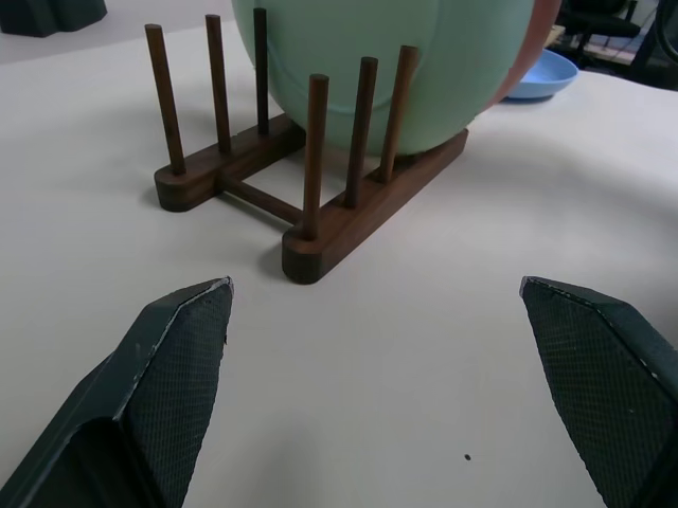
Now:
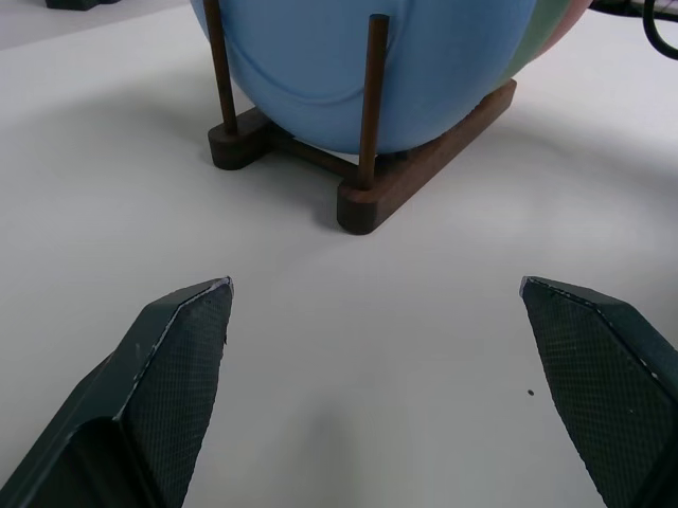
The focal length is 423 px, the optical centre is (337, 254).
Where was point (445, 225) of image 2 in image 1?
[391, 275]
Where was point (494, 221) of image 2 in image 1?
[440, 271]
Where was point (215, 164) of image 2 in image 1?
[161, 205]
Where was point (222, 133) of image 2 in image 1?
[170, 175]
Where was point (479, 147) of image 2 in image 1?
[428, 195]
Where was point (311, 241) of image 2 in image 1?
[255, 291]
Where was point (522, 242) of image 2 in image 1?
[467, 293]
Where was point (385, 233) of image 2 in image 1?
[330, 282]
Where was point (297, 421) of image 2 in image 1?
[222, 494]
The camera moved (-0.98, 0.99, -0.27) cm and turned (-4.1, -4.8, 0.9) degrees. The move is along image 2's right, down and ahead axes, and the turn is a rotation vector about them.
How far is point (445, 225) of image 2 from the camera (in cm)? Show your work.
Match in image 1: (391, 275)
Lens distortion: small
Corrected for the turn = (391, 275) rotated by (4.1, 4.8, -0.9) degrees = (428, 244)
Shift in y = 244 - 225 = 19 px
Pixels from centre = 244 - 254 = -10 px
Depth = (focal length * move down - pixels from centre * move ahead) / shift = (423 * 0.99 - (-10) * (-0.27)) / 19 = (418.77 - 2.7) / 19 = 416.07 / 19 = 21.9 cm
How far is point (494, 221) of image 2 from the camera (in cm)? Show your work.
Match in image 1: (440, 271)
Lens distortion: small
Corrected for the turn = (440, 271) rotated by (4.1, 4.8, -0.9) degrees = (478, 239)
Shift in y = 239 - 221 = 18 px
Pixels from centre = 239 - 254 = -15 px
Depth = (focal length * move down - pixels from centre * move ahead) / shift = (423 * 0.99 - (-15) * (-0.27)) / 18 = (418.77 - 4.05) / 18 = 414.72 / 18 = 23.0 cm
